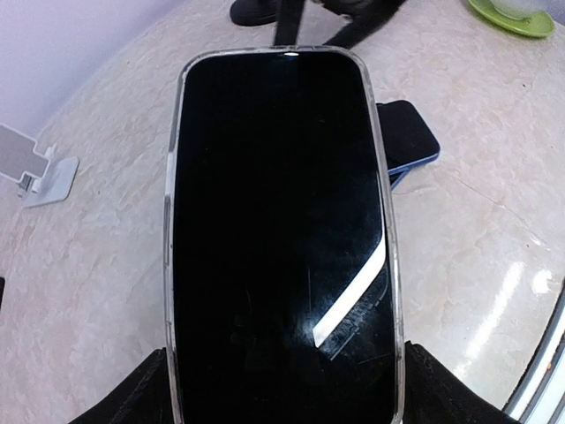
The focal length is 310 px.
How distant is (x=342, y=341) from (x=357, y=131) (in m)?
0.067

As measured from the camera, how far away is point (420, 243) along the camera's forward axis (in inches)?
8.76

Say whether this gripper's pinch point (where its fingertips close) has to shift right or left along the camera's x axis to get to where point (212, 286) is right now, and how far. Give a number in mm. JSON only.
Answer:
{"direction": "left", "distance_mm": 22}

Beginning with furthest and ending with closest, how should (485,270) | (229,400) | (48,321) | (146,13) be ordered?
(146,13)
(48,321)
(485,270)
(229,400)

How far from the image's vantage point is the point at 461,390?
0.061m

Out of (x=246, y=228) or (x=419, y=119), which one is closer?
(x=246, y=228)

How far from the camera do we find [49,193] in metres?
0.339

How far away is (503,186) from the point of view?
0.224 meters

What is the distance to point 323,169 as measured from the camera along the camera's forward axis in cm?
9.7

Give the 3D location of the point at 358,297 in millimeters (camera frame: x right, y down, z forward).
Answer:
(22, 25, 88)

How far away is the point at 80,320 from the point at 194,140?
266 mm

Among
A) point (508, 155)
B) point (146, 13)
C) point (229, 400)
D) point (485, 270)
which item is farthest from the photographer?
point (146, 13)

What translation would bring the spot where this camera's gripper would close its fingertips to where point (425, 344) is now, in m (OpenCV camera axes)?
(0.098, 0.042, 0.096)

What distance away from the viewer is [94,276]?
27.2 centimetres

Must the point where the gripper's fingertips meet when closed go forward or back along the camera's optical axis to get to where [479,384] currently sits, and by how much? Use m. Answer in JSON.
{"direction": "forward", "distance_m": 0.073}

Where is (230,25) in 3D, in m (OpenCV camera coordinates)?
(-0.081, -0.289, 0.417)

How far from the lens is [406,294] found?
20.9cm

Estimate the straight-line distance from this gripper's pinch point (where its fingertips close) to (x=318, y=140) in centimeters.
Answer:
7.5

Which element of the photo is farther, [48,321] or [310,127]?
[48,321]

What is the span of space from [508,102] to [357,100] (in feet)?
0.908

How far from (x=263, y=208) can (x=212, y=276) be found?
0.026 meters

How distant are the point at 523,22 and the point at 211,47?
1.522 ft

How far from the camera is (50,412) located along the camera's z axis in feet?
0.704

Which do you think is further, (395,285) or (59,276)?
(59,276)

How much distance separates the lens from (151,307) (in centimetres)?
24.5

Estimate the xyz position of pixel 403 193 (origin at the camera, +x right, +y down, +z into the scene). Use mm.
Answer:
(98, -15, 242)

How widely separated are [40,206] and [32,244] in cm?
5.8
